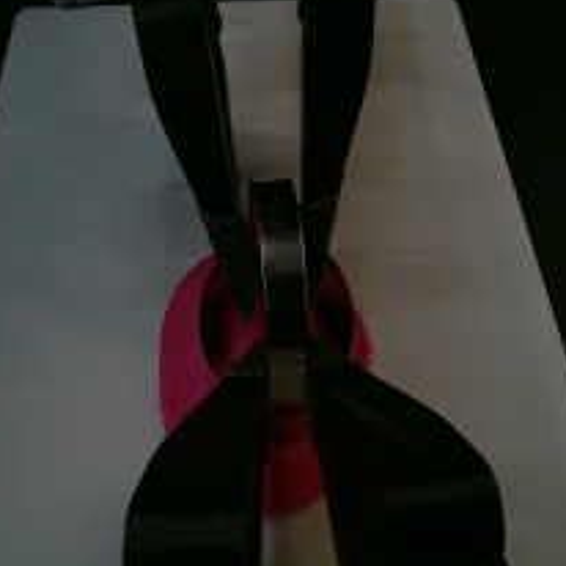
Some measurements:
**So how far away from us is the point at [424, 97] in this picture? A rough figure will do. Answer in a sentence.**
The point at [424, 97] sits about 220 mm away.

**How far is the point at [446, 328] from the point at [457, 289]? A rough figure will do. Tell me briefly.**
About 15 mm, straight-line.

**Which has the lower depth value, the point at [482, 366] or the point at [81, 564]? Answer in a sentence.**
The point at [81, 564] is closer to the camera.

